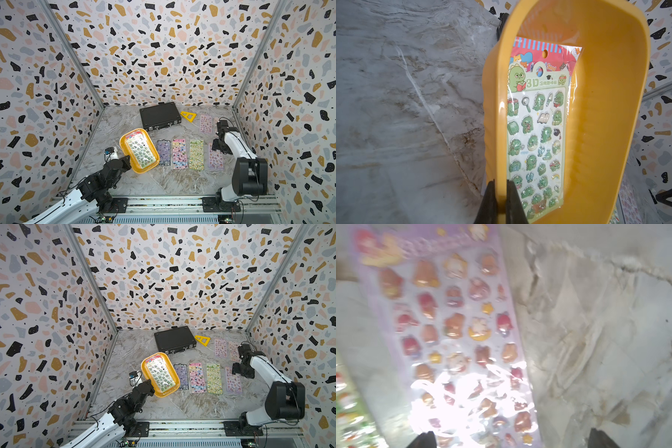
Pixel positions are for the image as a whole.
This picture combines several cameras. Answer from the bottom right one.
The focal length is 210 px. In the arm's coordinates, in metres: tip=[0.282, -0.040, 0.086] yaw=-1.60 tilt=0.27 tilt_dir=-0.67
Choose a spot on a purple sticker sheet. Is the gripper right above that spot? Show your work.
Purple sticker sheet: pixel (450, 318)
Going straight down, the gripper lands at: (498, 365)
Gap right in the picture ≈ -0.035 m
Gap up in the picture ≈ 0.037 m
Picture right, in the arm's axes = (cos(yaw), sin(yaw)) = (cos(-1.60), sin(-1.60)) = (-0.029, -1.000)
Picture up, in the arm's axes = (-sin(yaw), cos(yaw)) = (1.000, -0.029)
Move = gap right · picture right + gap up · picture up = -0.035 · (-0.029, -1.000) + 0.037 · (1.000, -0.029) = (0.038, 0.034) m
Goal = tip + move = (0.282, -0.040) + (0.038, 0.034) = (0.320, -0.006) m
Distance to move = √(0.038² + 0.034²) = 0.051 m
Lined up (within 0.02 m)? 0.051 ≥ 0.02, so no
